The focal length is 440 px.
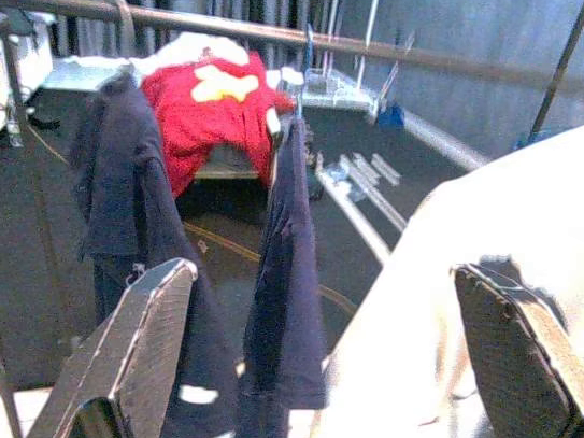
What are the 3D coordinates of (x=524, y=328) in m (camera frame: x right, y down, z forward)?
(0.043, 0.020, 0.080)

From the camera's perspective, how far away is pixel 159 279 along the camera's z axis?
0.096 metres

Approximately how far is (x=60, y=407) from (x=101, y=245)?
466 millimetres

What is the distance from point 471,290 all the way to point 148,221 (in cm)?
43.2

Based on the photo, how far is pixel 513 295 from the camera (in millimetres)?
87

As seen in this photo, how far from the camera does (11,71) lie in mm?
765

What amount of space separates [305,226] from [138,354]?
1.243ft

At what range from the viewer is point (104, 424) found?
69 millimetres

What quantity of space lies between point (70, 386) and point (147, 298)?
0.021 m

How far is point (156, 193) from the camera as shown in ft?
1.550

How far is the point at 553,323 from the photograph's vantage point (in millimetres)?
79

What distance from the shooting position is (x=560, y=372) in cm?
7.1

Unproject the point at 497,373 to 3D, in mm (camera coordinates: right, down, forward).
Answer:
(42, 31, 88)

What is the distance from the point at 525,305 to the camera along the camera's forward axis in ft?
0.275

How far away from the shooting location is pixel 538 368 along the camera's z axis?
2.94 inches

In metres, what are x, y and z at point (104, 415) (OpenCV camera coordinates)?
(-0.029, 0.031, 0.068)

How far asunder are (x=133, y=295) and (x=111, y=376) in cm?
2.1
